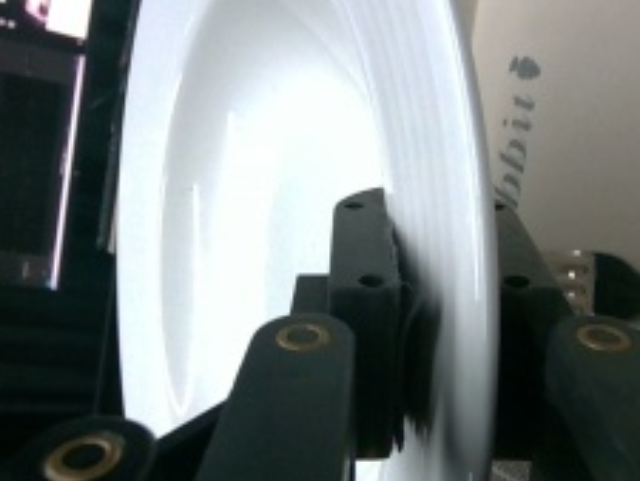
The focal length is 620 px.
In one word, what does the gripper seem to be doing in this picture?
Holding
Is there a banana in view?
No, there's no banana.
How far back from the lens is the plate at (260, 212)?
~20.5 centimetres
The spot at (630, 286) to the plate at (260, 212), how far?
~11.6 centimetres
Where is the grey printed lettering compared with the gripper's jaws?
The lettering is on a pale surface above and to the right of the jaws.
